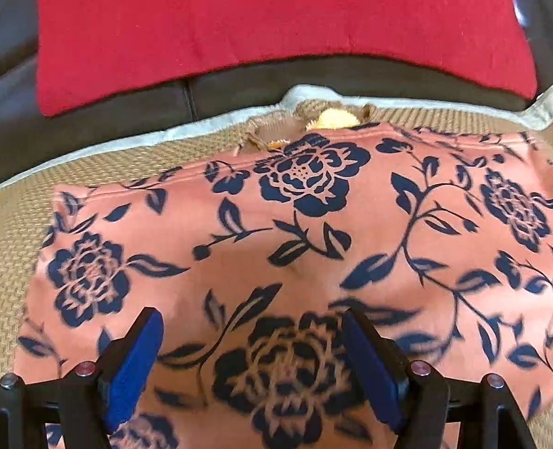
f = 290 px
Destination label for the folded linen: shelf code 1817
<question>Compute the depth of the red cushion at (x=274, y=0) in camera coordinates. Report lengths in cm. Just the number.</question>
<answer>28.6</answer>
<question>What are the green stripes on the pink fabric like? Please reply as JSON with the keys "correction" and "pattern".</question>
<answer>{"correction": "The pink fabric has no green stripes.", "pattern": "dark blue flowers and leaves"}</answer>
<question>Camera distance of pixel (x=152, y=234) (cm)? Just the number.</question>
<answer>17.8</answer>
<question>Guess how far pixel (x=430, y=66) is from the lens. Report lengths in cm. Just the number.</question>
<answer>33.3</answer>
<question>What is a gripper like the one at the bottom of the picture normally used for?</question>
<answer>It is normally used for grasping and picking up objects.</answer>
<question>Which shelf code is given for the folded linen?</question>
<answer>The shelf code for the folded linen is 1817.</answer>
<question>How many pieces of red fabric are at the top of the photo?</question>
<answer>There is one piece of red fabric at the top.</answer>
